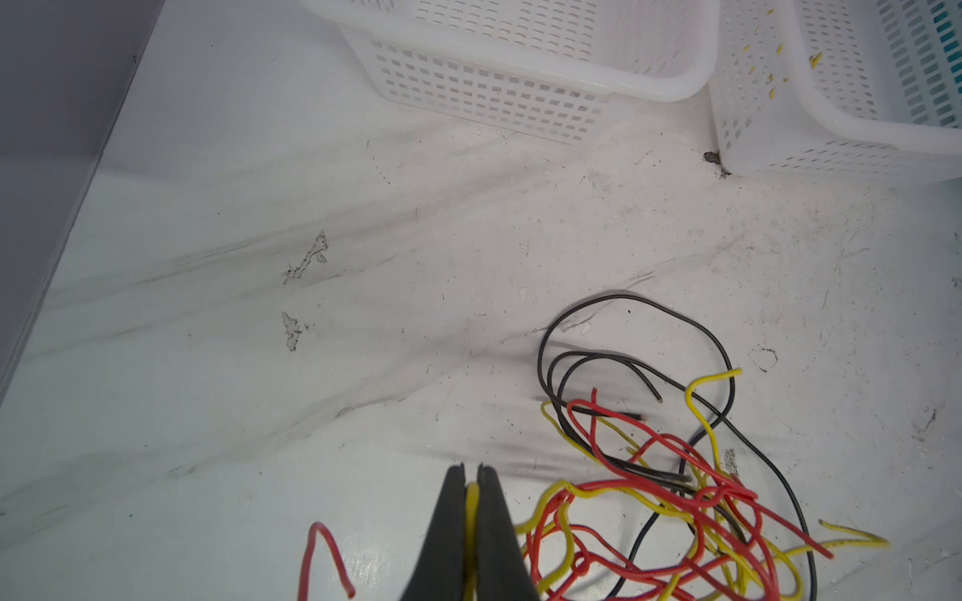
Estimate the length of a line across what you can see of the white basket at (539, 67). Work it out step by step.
Physical span ≈ 23.0 cm
Opposite edges: (368, 71), (711, 71)
Span in pixels = 711 - 368 = 343 px
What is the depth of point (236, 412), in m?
0.23
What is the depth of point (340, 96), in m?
0.30
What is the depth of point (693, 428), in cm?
25.8
